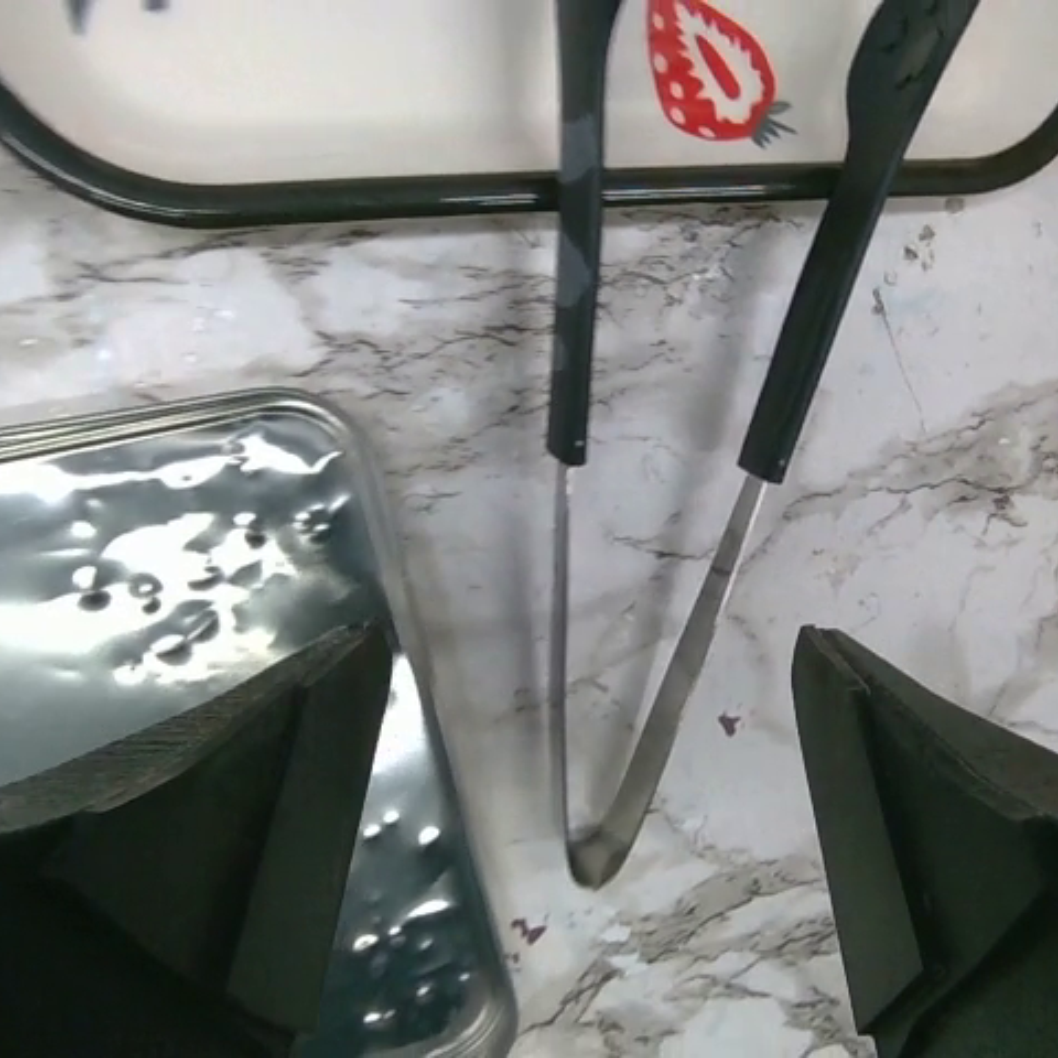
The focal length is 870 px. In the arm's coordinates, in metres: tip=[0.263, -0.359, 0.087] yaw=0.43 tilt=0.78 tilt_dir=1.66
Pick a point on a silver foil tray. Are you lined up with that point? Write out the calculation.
Silver foil tray: at (117, 563)
Spot straight below the gripper: (509, 575)
Error right in the image ≈ -0.088 m
Error up in the image ≈ 0.008 m
Image right, in the arm's axes = (cos(yaw), sin(yaw)) = (cos(0.43), sin(0.43)) = (0.909, 0.417)
Image up, in the arm's axes = (-sin(yaw), cos(yaw)) = (-0.417, 0.909)
Move = error right × image right + error up × image up = -0.088 × (0.909, 0.417) + 0.008 × (-0.417, 0.909) = (-0.083, -0.029) m
New position = tip + move = (0.263, -0.359) + (-0.083, -0.029) = (0.180, -0.388) m
Length of the move = √((-0.083)² + (-0.029)²) = 0.088 m
Lined up (within 0.02 m)? 0.088 ≥ 0.02, so no
